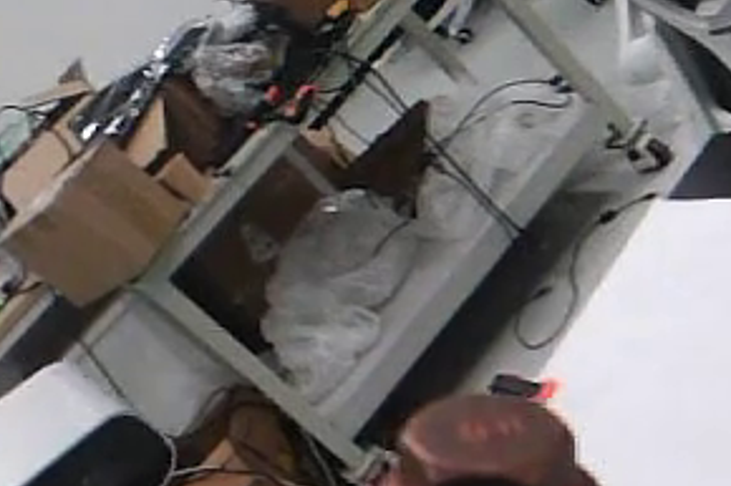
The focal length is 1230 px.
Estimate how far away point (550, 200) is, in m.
3.045
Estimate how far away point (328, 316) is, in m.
2.796
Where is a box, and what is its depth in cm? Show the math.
Position in the image: (94, 232)
Opposite edges: (49, 280), (142, 171)
Apparent size = sqrt((142 - 49)^2 + (280 - 171)^2) = 143 px
Actual size: about 29.3 cm
Distance = focal length * actual size / apparent size = 1230 * 29.3 / 143 = 252.0 cm
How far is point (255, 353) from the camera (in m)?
2.841
